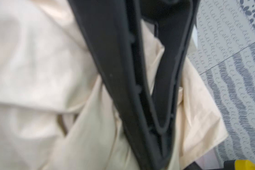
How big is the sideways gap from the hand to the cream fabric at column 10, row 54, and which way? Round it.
Maybe 0.04 metres to the left.
